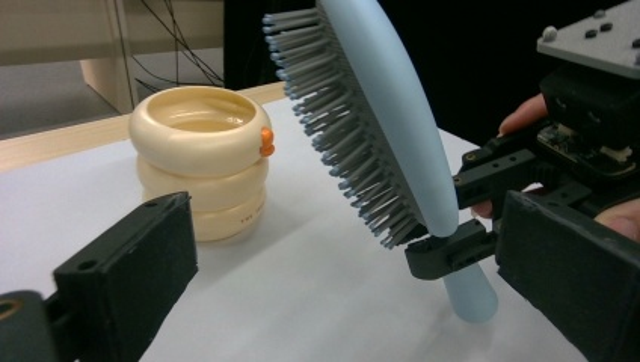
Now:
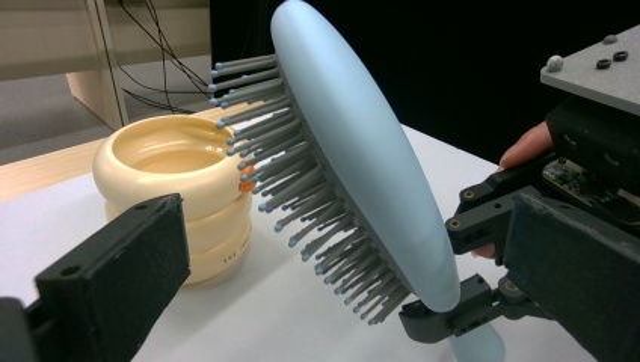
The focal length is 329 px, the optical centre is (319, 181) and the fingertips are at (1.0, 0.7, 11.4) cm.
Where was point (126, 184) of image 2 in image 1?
[159, 141]
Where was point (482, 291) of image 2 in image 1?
[477, 231]
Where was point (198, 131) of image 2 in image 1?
[221, 104]
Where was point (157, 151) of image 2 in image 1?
[184, 119]
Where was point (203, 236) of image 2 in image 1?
[223, 195]
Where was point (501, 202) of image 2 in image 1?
[499, 163]
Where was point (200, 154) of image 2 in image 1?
[222, 123]
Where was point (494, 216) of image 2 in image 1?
[492, 174]
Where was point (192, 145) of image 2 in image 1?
[215, 116]
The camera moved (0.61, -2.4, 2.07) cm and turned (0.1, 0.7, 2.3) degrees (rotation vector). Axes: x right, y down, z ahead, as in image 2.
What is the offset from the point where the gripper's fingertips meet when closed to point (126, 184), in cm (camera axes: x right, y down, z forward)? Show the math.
In image 1: (159, 141)
Lens distortion: small
Corrected for the turn = (159, 141) rotated by (-0.1, -0.7, -2.3) degrees = (153, 148)
Disparity in y = 148 - 184 = -36 px
Pixels from centre = 148 - 181 = -33 px
Depth = (focal length * move down - pixels from centre * move ahead) / disparity = (329 * (-2.4) - (-33) * 2.07) / (-36) = (-789.6 - (-68.31)) / (-36) = -721.29 / (-36) = 20.0 cm
Right of the camera ≈ -11.9 cm
Down from the camera ≈ 0.2 cm
From the fingertips = (right, down, depth) - fingertips = (-11.9, 0.2, 20.0) - (1.0, 0.7, 11.4) = (-12.9, -0.5, 8.6) cm
Is that point where the fingertips would close? no
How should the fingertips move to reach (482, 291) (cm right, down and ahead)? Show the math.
In image 1: (477, 231)
Lens distortion: small
Corrected for the turn = (477, 231) rotated by (-0.1, -0.7, -2.3) degrees = (474, 225)
Disparity in y = 225 - 291 = -66 px
Pixels from centre = 225 - 181 = 44 px
Depth = (focal length * move down - pixels from centre * move ahead) / disparity = (329 * (-2.4) - 44 * 2.07) / (-66) = (-789.6 - 91.08) / (-66) = -880.68 / (-66) = 13.3 cm
Right of the camera = (x - centre x) * depth / focal length = (482 - 319) * 13.3 / 329 = 6.6 cm
Down from the camera = (y - centre y) * depth / focal length = (291 - 181) * 13.3 / 329 = 4.4 cm
From the fingertips = (right, down, depth) - fingertips = (6.6, 4.4, 13.3) - (1.0, 0.7, 11.4) = (5.6, 3.7, 1.9) cm
Is that point where the fingertips would close? no
